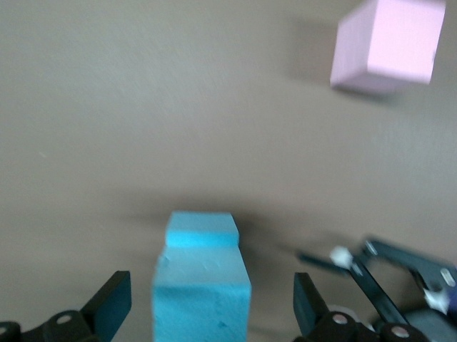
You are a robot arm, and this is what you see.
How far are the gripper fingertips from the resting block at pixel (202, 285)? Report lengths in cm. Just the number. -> 1.4
